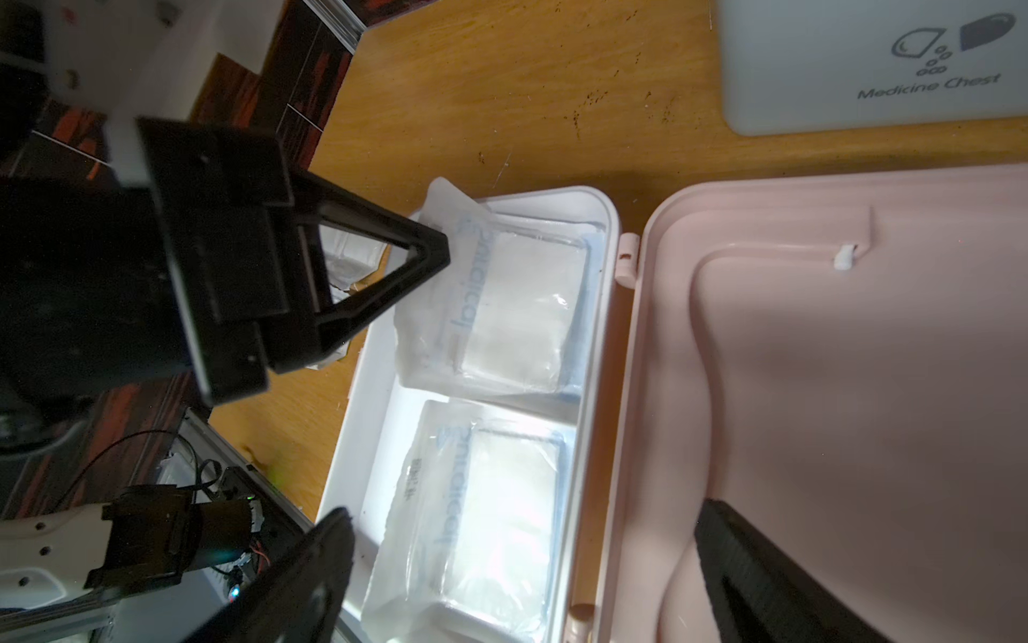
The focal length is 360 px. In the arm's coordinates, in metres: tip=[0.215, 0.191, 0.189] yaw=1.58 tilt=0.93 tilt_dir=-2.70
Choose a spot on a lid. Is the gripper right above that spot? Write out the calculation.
Lid: pixel (826, 400)
Going straight down, the gripper lands at: (599, 502)
Gap right in the picture ≈ 0.086 m
Gap up in the picture ≈ 0.037 m
Picture right, in the arm's axes = (cos(yaw), sin(yaw)) = (cos(1.58), sin(1.58)) = (-0.009, 1.000)
Picture up, in the arm's axes = (-sin(yaw), cos(yaw)) = (-1.000, -0.009)
Move = gap right × picture right + gap up × picture up = 0.086 × (-0.009, 1.000) + 0.037 × (-1.000, -0.009) = (-0.038, 0.086) m
New position = tip + move = (0.215, 0.191) + (-0.038, 0.086) = (0.177, 0.277) m
Length of the move = √((-0.038)² + 0.086²) = 0.094 m
Lined up (within 0.02 m)? 0.094 ≥ 0.02, so no
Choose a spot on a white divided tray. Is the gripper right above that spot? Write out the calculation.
White divided tray: pixel (383, 411)
Going straight down, the gripper lands at: (599, 502)
Gap right in the picture ≈ -0.148 m
Gap up in the picture ≈ 0.042 m
Picture right, in the arm's axes = (cos(yaw), sin(yaw)) = (cos(1.58), sin(1.58)) = (-0.009, 1.000)
Picture up, in the arm's axes = (-sin(yaw), cos(yaw)) = (-1.000, -0.009)
Move = gap right × picture right + gap up × picture up = -0.148 × (-0.009, 1.000) + 0.042 × (-1.000, -0.009) = (-0.041, -0.148) m
New position = tip + move = (0.215, 0.191) + (-0.041, -0.148) = (0.174, 0.043) m
Length of the move = √((-0.041)² + (-0.148)²) = 0.154 m
Lined up (within 0.02 m)? 0.154 ≥ 0.02, so no
